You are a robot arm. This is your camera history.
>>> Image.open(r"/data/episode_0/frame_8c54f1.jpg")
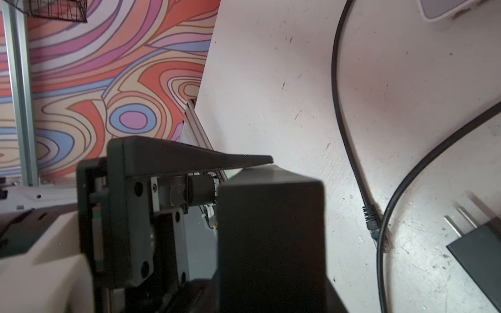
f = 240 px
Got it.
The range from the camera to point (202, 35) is 63.8 cm.
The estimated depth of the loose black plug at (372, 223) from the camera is 24.0 cm.
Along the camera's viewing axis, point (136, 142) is 11.2 cm out.
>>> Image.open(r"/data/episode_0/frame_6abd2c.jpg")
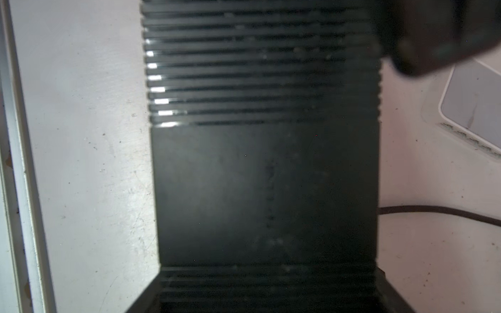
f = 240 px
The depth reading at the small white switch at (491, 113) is 21.4 cm.
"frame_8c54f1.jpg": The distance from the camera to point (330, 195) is 29.3 cm.
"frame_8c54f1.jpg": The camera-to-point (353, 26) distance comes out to 25.6 cm.
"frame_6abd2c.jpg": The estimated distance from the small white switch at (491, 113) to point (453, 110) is 4.0 cm.
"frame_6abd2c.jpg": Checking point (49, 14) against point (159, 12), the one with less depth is point (159, 12).
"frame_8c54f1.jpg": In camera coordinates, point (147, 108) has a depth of 70.4 cm.
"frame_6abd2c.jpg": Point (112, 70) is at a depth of 22.3 cm.
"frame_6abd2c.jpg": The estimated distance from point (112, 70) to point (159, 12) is 19.5 cm.
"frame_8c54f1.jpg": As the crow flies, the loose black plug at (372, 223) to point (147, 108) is 65.5 cm.
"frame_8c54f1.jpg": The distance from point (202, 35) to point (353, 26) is 48.6 cm.
